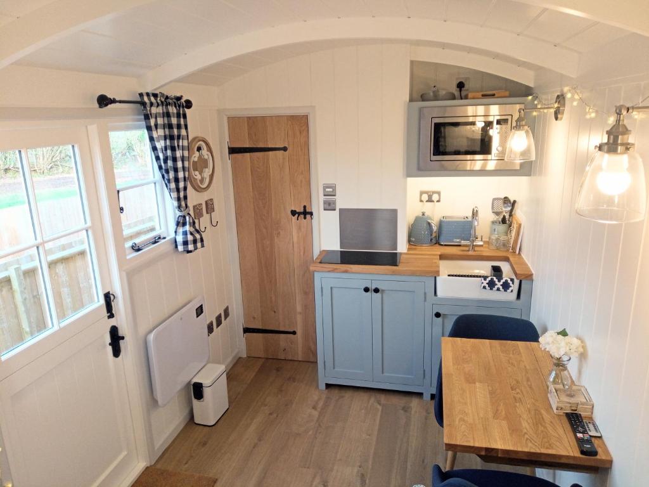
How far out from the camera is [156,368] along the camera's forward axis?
278cm

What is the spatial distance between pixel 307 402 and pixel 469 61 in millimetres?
2537

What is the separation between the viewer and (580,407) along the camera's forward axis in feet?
6.10

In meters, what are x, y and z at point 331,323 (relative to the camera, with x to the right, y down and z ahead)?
(0.05, 0.56, 3.42)

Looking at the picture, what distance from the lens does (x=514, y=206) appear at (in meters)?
3.53

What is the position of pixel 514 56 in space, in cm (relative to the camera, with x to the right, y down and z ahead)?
(85, -84, 221)

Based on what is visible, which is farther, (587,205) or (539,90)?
(539,90)

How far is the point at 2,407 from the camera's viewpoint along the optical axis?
1890 millimetres

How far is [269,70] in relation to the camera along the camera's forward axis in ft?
11.4

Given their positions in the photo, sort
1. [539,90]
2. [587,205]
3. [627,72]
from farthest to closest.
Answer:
[539,90] → [627,72] → [587,205]

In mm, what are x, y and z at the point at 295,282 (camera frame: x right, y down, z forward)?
(-230, 304, 3840)

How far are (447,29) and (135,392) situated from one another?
2466 millimetres

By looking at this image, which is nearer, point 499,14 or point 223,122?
point 499,14

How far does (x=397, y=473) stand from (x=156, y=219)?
2.03m

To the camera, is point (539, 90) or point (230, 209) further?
point (230, 209)

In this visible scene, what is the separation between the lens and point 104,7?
1.54 m

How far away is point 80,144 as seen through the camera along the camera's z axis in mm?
2312

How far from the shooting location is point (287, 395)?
3518 millimetres

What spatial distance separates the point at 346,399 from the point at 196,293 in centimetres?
128

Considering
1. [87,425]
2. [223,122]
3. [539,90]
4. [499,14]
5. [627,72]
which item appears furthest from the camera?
[223,122]

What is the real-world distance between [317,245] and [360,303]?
63 cm

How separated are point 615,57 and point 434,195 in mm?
2059

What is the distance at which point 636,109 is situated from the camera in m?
1.34
